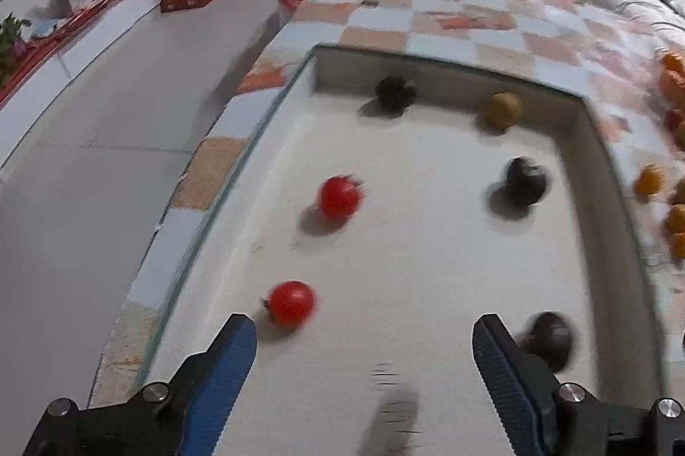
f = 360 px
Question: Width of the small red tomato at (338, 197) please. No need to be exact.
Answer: 2 cm

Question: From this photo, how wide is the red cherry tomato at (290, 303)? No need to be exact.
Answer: 2 cm

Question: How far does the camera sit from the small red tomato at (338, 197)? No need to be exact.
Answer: 18 cm

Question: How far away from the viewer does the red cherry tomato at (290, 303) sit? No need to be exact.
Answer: 14 cm

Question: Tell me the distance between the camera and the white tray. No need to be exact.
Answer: 13 cm

